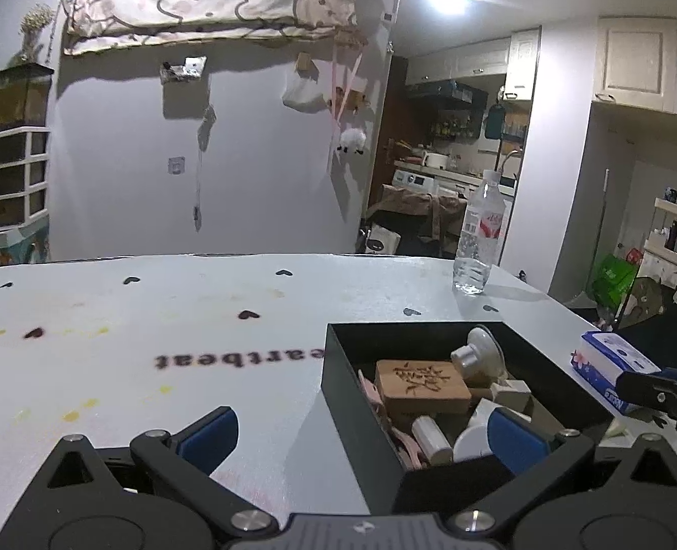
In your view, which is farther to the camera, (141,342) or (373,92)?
(373,92)

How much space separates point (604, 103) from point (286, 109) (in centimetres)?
143.5

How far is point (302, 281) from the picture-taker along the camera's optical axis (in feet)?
2.00

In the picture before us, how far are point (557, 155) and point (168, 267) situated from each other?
73.96 inches

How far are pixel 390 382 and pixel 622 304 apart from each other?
5.650 ft

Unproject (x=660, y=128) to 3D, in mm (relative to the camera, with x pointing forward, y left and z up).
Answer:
(1228, -1507, 779)

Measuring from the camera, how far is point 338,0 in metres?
1.01

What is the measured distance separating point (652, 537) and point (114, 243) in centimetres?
136.3

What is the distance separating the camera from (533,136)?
1.82 meters

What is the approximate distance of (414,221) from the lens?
1343 millimetres

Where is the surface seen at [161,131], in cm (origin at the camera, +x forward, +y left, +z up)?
(106.0, 56.6, 47.3)

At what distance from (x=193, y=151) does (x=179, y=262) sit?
653 millimetres

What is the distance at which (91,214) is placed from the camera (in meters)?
1.06

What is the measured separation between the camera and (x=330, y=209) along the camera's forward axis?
4.376 feet

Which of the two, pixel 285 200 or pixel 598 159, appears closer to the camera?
pixel 285 200

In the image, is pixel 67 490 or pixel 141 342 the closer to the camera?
pixel 67 490

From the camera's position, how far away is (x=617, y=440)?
0.958ft

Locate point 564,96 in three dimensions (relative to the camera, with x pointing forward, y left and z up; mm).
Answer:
(1575, -1148, 983)

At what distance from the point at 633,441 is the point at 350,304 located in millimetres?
420

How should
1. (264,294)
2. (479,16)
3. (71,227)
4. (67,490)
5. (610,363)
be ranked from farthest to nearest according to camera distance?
(479,16)
(71,227)
(264,294)
(610,363)
(67,490)

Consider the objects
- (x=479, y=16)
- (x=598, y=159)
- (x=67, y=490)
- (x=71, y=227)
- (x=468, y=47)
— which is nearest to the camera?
(x=67, y=490)

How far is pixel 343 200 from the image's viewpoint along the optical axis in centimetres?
133.7

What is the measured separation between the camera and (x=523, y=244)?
193.1 cm
